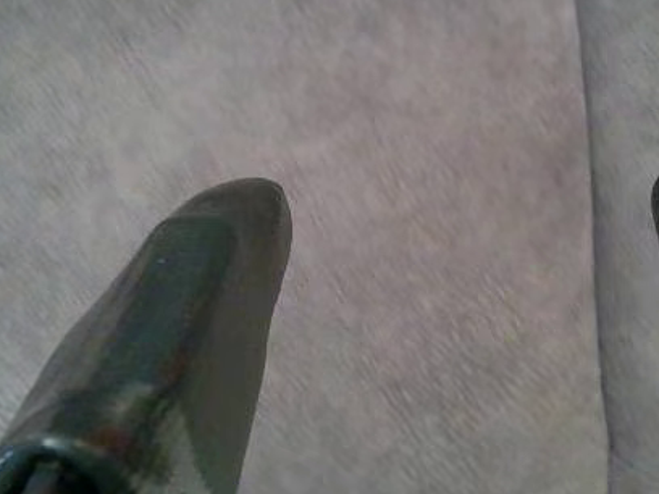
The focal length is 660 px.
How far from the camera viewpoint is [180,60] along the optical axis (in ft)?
0.834

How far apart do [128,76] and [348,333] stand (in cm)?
13.1

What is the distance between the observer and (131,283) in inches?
2.69

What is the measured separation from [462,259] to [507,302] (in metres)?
0.025

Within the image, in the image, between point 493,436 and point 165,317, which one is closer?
point 165,317

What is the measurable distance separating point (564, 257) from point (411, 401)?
83 mm

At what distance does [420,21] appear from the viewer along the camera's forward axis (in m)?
0.251

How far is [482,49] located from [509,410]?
146 mm

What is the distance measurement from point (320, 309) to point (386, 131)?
7.3cm

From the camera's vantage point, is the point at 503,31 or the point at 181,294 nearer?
the point at 181,294

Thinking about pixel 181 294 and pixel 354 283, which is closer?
pixel 181 294

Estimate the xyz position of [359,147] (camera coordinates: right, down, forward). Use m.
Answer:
(0.012, -0.038, 0.249)

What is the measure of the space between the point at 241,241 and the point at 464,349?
19.6cm

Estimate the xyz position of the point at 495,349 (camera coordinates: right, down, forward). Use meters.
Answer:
(0.066, 0.040, 0.257)

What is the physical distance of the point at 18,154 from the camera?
260 mm

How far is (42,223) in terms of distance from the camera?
0.848 feet

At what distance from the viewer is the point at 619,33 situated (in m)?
0.251

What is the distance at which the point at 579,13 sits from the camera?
0.255 m

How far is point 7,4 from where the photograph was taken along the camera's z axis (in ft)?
0.874

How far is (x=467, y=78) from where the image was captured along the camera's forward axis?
0.820 ft

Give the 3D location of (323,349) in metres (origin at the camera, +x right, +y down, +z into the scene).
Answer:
(-0.002, 0.039, 0.256)
